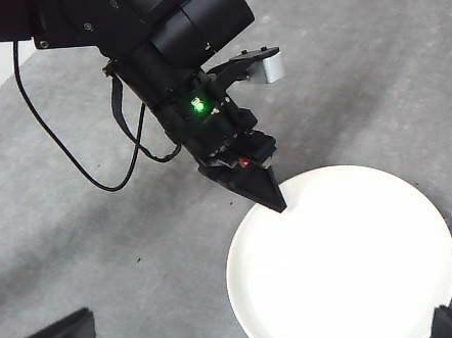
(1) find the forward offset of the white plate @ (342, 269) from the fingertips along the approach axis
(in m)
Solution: 0.286 m ahead.
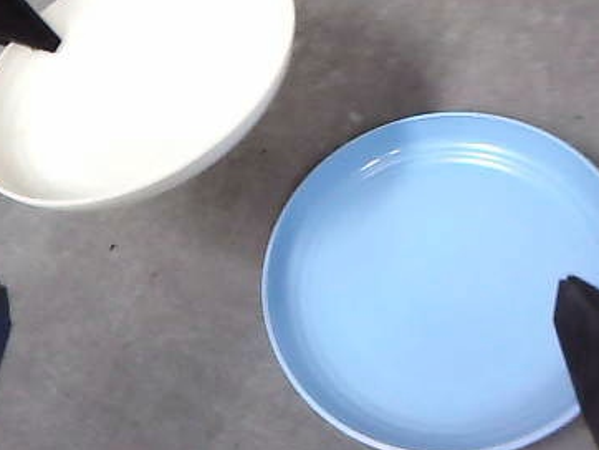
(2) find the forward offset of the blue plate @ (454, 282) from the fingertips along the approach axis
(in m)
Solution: 0.246 m ahead.
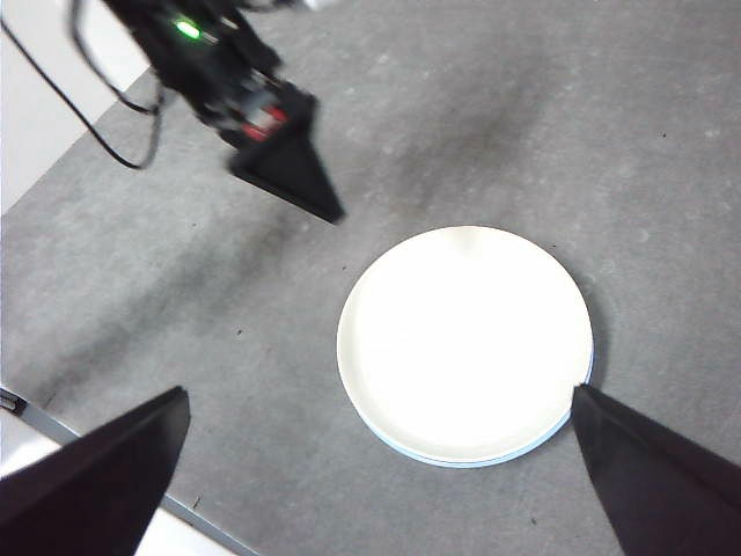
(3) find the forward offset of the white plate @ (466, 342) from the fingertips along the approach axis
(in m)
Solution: 0.287 m ahead.
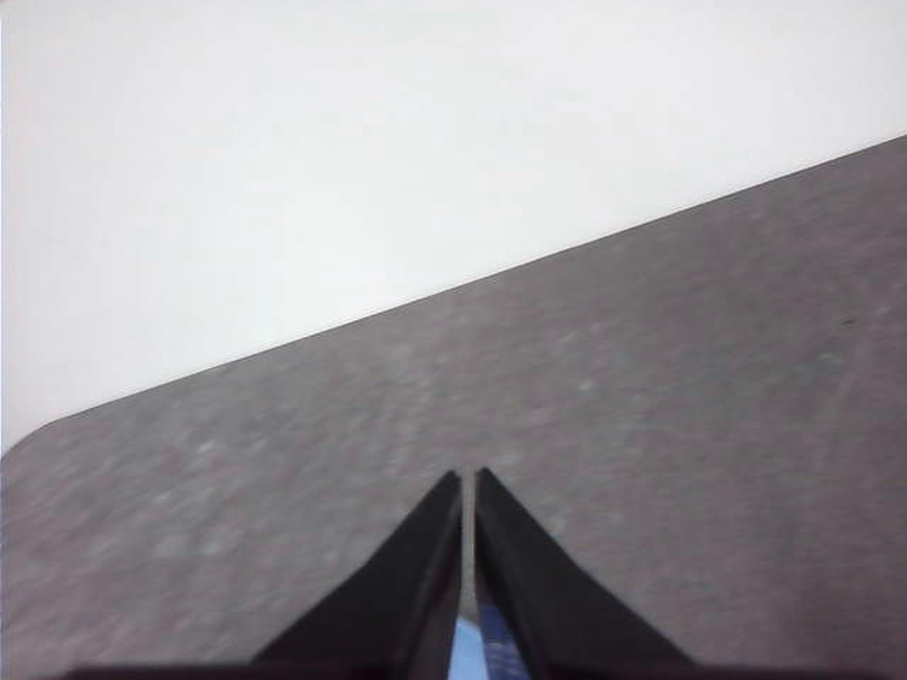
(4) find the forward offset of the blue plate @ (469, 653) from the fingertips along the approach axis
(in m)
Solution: 0.146 m ahead.
